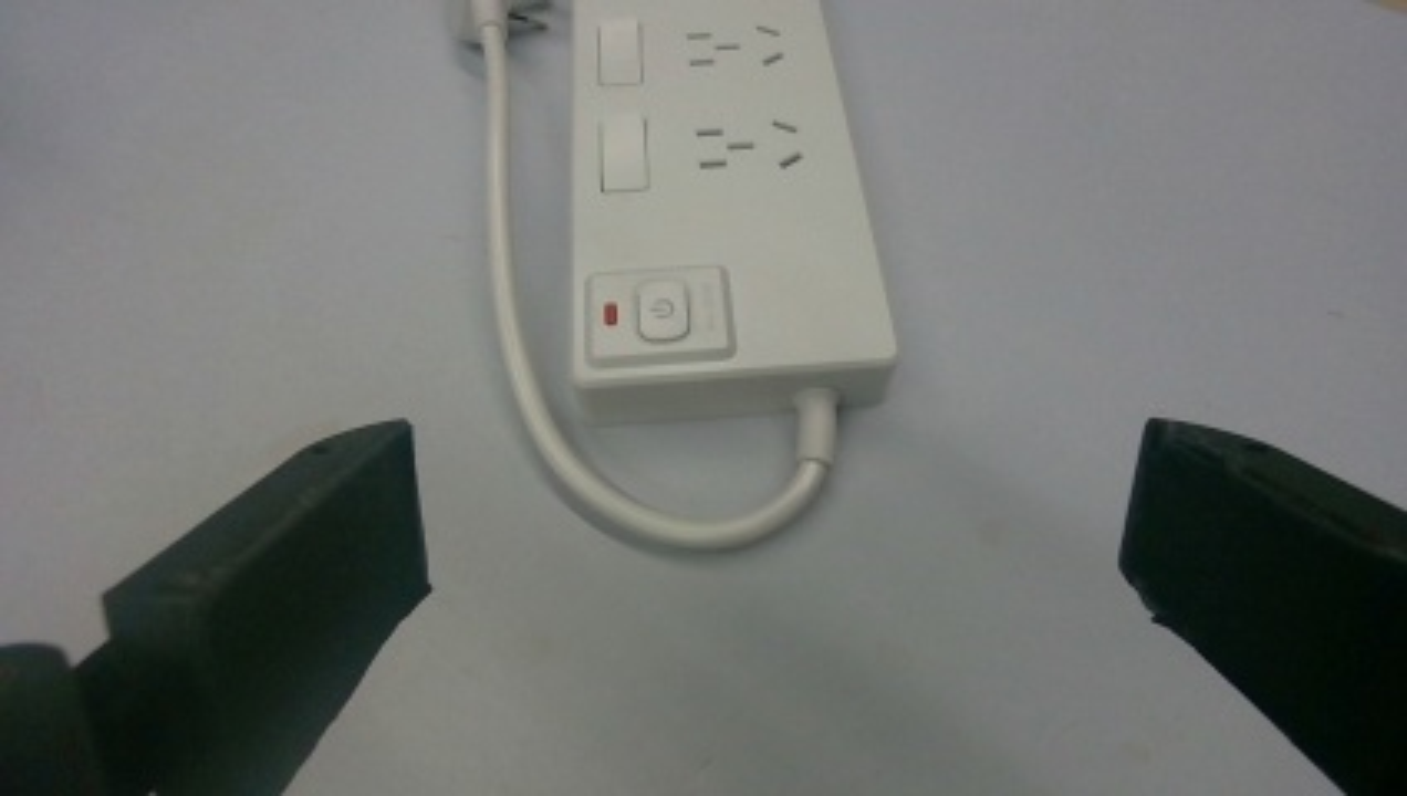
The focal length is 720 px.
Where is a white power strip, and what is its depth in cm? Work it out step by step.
Location: (725, 263)
Edge pixels: (575, 210), (864, 210)
Apparent span = 864 - 575 = 289 px
Real span ≈ 8.3 cm
Distance from the camera = focal length * real span / apparent span = 720 * 8.3 / 289 = 20.7 cm
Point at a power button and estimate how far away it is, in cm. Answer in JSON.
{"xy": [662, 293], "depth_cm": 19.2}
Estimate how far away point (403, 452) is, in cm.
8.6
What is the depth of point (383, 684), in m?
0.17
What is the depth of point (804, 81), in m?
0.23
